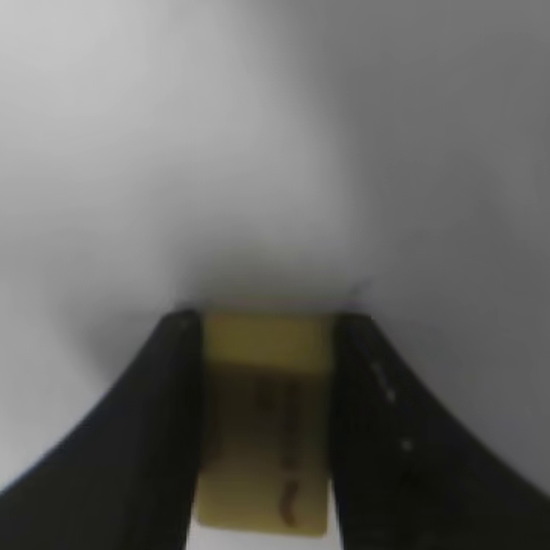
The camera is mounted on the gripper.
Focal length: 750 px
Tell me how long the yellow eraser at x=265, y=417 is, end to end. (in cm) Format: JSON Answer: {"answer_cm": 3.3}
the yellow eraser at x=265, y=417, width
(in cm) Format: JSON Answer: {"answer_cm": 1.8}
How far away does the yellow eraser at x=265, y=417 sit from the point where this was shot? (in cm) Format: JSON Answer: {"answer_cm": 11.1}
